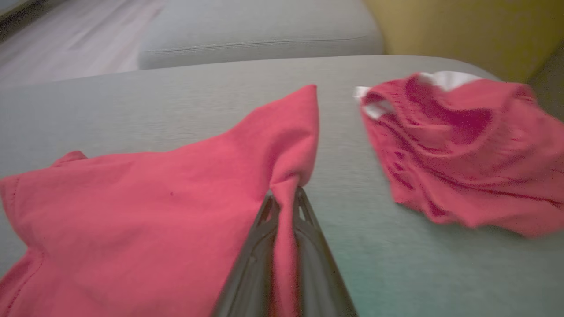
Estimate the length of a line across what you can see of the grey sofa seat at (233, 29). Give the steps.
Actual size ≈ 49.8 cm
Opposite edges: (145, 35), (373, 20)
Size in pixels = √((373 − 145)² + (35 − 20)²) = 228 px
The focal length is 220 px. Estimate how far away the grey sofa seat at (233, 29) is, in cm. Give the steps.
Distance = focal length × actual size ÷ size in pixels = 220 × 49.8 ÷ 228 = 48.1 cm
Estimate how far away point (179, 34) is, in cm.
44.3
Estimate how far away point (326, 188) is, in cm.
17.3
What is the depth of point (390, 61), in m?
0.309
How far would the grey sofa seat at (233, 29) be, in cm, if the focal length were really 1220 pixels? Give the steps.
Distance = focal length × actual size ÷ size in pixels = 1220 × 49.8 ÷ 228 = 266.5 cm
